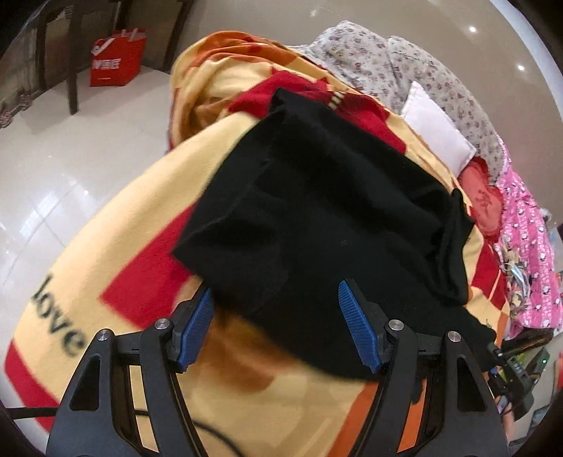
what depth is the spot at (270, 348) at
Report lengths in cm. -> 12.1 cm
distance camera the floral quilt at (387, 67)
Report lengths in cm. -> 60.5 cm
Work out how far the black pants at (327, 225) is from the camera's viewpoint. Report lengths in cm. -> 16.0 cm
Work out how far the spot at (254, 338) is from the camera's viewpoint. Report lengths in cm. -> 12.0 cm
